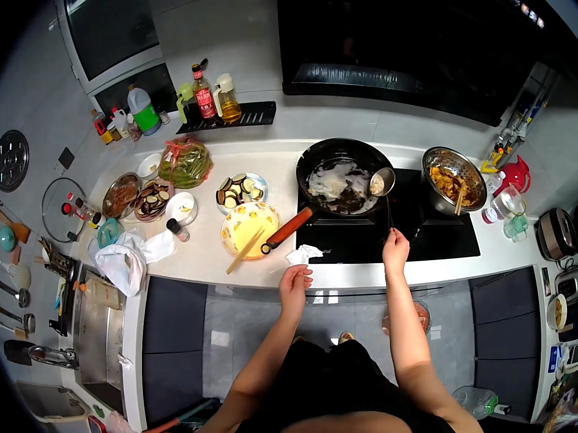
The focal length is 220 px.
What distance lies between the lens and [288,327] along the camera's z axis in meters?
0.423

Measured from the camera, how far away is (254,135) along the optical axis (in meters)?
0.946

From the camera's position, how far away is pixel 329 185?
753 millimetres

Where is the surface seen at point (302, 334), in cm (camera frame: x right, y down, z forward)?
(7.4, 75.9, 129.0)

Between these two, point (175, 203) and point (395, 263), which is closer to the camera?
point (395, 263)

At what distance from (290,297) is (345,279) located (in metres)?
0.312

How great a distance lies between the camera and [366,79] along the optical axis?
60.1cm

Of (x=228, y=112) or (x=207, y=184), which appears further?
(x=207, y=184)

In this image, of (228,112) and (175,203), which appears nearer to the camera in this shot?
(228,112)

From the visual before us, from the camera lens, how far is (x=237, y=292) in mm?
1473

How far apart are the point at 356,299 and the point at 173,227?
1185 mm

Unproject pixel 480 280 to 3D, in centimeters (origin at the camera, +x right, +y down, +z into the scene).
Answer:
(134.8, 46.0, 109.4)

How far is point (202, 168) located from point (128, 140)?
0.569m

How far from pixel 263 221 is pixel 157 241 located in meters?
0.464

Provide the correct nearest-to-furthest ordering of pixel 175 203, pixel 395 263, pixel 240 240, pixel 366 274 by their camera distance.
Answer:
pixel 395 263 → pixel 366 274 → pixel 240 240 → pixel 175 203

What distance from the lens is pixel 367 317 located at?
129.3 cm

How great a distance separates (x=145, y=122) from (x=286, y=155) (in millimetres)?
779

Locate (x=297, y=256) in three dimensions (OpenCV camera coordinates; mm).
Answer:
(29, 130, 717)

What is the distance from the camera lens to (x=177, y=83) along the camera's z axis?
0.645 m

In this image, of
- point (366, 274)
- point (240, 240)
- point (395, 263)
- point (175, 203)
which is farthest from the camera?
point (175, 203)

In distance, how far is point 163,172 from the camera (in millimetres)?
883

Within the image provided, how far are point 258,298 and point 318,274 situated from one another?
920mm

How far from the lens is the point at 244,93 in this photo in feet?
2.445
